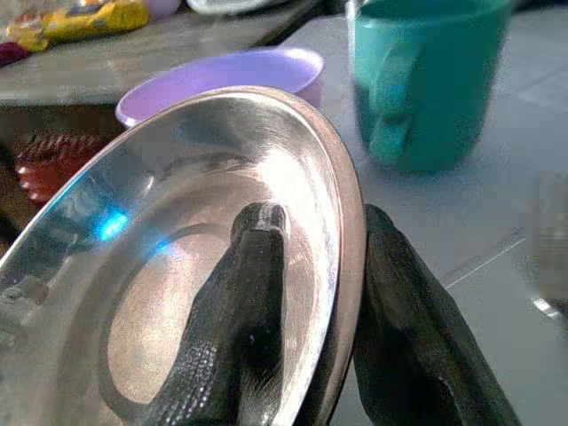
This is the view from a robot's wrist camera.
Estimate the distance that separates the point at x=243, y=264 and the point at x=381, y=53. (Unit: centimeters) Roughly is fine. I'd say 13 centimeters.
Find the depth of the point at x=33, y=51. (Unit: centimeters) Roughly is fine. Around 83 centimeters.
What is the depth value of the point at x=381, y=53 in centimeters? Roughly is fine. Estimated at 16 centimeters.
Distance of the point at x=105, y=222 relative to the point at x=184, y=256 in centimeters? Roughly is fine. 5 centimeters or so.
Looking at this photo, is the point at x=243, y=264 or the point at x=201, y=122 farther from where the picture was taken? The point at x=201, y=122 is further.
Compared with the point at x=237, y=122, is the point at x=105, y=222 farther from the camera? yep
depth of the point at x=184, y=256
(Unit: centimeters) Roughly is fine. 16 centimeters, roughly.
From the point at x=33, y=51, how far is the point at x=237, y=122 in centimeters? Roughly is fine. The distance is about 95 centimeters.
